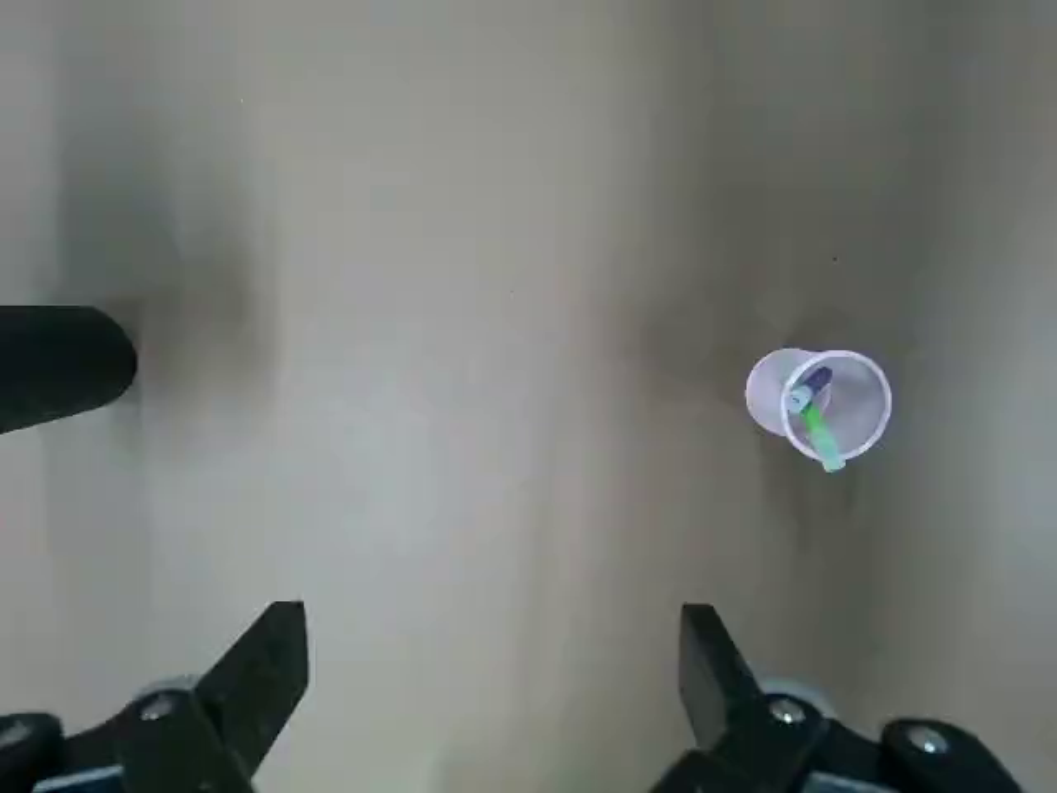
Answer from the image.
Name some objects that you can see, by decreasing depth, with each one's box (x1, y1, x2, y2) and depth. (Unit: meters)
1. white plastic cup: [745, 349, 892, 461]; 0.545 m
2. blue marker: [786, 367, 832, 415]; 0.539 m
3. green marker: [801, 403, 846, 472]; 0.535 m
4. black cylinder: [0, 306, 137, 433]; 0.468 m

